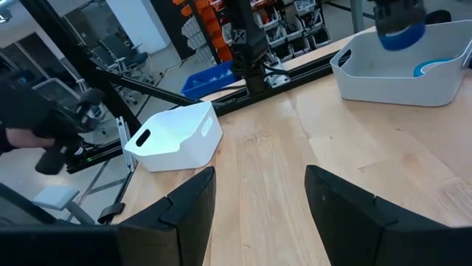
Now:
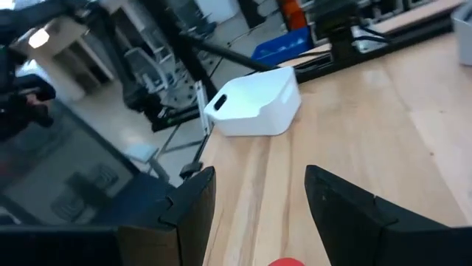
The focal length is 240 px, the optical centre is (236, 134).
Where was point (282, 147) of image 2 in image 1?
hidden
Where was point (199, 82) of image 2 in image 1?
[120, 118]
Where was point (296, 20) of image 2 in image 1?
[223, 54]
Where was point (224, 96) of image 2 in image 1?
[148, 131]
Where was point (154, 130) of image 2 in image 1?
[71, 171]
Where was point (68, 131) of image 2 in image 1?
out of view
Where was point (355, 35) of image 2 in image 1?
[265, 72]
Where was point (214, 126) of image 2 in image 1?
[138, 163]
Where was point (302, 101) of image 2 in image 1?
[223, 133]
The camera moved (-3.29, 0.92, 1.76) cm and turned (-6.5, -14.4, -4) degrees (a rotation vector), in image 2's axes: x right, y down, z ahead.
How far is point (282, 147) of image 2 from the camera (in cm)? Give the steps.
Same point in image 1: hidden, so can't triangulate
Depth by eye: about 45.7 cm
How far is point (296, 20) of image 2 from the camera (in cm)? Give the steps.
Same point in image 1: (223, 54)
Lens distortion: small
Corrected for the turn = (223, 54) rotated by (6.5, 14.4, 4) degrees = (292, 22)
Shift in x = 292 - 296 = -4 px, too small to triangulate
Depth by eye: about 237.5 cm
